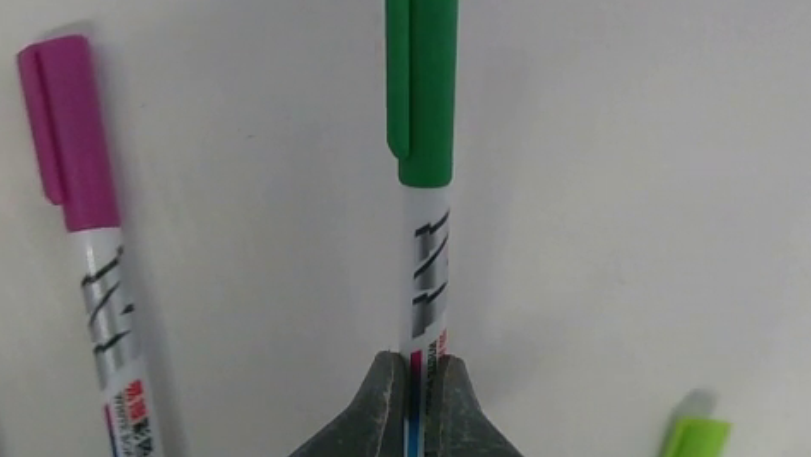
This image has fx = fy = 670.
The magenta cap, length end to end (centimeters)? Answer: 3.9
